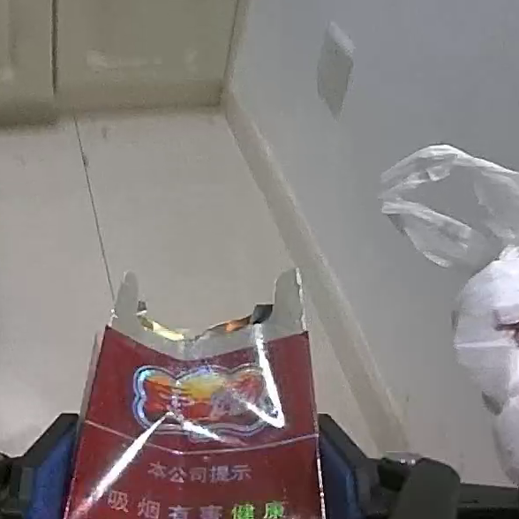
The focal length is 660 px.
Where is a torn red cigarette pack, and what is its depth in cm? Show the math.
Position in the image: (197, 454)
Opposite edges: (78, 440), (317, 429)
Span in pixels = sqrt((317 - 78)^2 + (440 - 429)^2) = 239 px
Real span ≈ 4.8 cm
Depth = focal length * real span / span in pixels = 660 * 4.8 / 239 = 13.3 cm
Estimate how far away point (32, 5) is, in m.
1.068
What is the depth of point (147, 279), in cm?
102.6
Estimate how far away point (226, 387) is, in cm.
14.2
